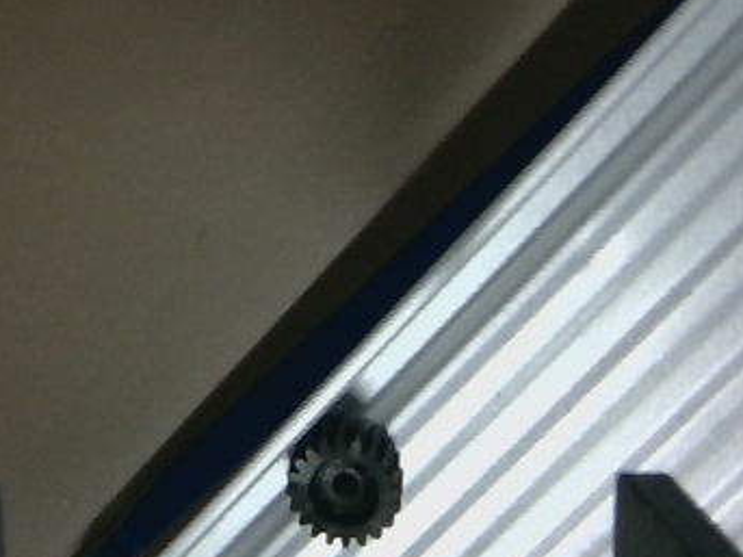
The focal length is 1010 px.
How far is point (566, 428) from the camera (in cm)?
19.9
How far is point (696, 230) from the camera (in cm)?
18.9
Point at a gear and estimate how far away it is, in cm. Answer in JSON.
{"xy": [345, 469], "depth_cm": 18.8}
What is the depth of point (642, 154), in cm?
18.5
